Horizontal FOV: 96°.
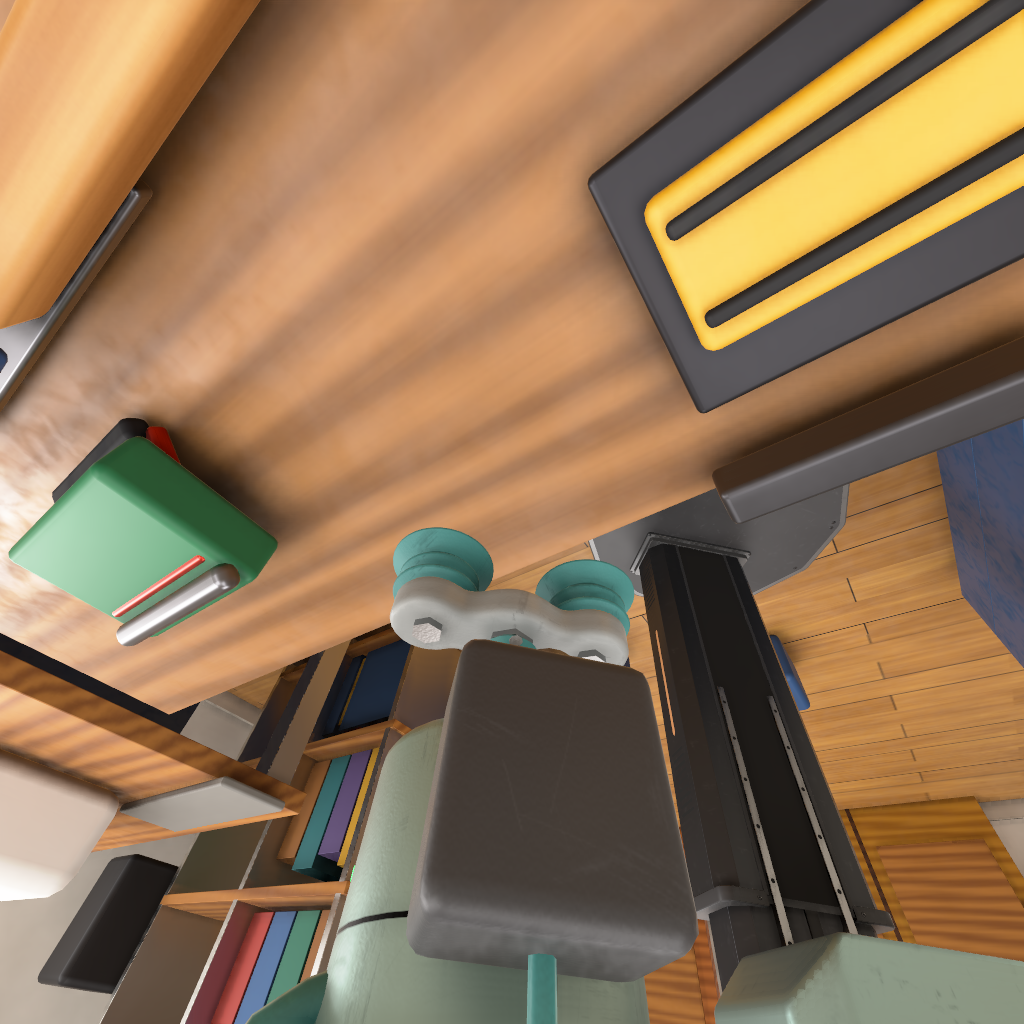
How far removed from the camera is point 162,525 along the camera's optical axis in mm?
304

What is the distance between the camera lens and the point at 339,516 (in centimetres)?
37.7

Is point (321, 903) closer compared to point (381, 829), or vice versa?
point (381, 829)

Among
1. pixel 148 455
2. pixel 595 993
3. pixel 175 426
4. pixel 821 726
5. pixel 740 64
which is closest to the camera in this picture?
pixel 595 993

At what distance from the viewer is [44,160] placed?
18.7 centimetres

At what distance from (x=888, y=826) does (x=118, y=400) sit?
3505 millimetres

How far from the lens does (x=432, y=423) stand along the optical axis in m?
0.314

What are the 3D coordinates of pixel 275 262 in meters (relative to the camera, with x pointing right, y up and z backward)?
(-0.132, 0.139, -0.257)

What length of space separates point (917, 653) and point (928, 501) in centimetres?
74.6

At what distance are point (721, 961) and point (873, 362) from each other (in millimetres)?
720

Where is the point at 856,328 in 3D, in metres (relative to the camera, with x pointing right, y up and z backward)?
(0.163, 0.087, -0.219)

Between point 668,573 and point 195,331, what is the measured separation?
0.917 metres

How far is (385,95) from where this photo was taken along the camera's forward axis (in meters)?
0.208

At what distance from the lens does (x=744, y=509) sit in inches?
11.06

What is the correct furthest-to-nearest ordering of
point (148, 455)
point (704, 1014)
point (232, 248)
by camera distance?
point (704, 1014)
point (148, 455)
point (232, 248)

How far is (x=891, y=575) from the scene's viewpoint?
1.424 meters

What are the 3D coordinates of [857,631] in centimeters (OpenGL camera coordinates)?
(120.1, -41.5, -160.3)

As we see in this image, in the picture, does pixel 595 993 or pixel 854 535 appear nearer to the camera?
pixel 595 993

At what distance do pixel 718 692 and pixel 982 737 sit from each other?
6.959ft

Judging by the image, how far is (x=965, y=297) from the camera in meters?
0.237

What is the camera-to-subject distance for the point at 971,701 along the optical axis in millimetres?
1801

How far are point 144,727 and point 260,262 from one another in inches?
35.95

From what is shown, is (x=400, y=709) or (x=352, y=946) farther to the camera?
(x=400, y=709)
